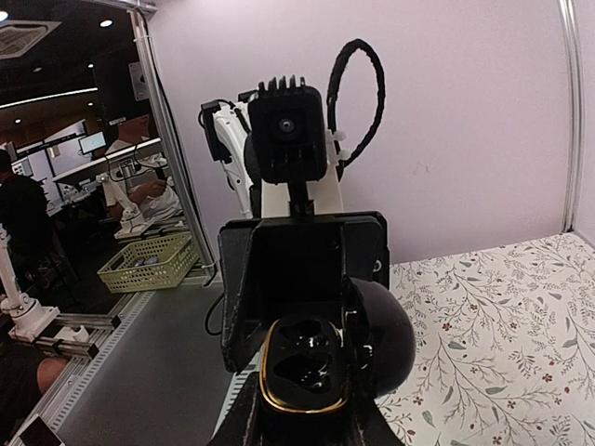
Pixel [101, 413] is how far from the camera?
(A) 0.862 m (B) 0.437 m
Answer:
(B) 0.437 m
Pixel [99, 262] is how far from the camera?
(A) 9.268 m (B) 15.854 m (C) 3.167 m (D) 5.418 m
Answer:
(C) 3.167 m
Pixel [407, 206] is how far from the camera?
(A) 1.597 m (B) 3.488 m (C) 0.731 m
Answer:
(C) 0.731 m
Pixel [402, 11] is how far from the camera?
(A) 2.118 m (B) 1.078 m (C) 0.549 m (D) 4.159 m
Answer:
(C) 0.549 m
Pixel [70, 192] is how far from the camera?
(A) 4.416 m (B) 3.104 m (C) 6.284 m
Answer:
(B) 3.104 m
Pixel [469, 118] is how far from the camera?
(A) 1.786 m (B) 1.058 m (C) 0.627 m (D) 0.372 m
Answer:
(C) 0.627 m
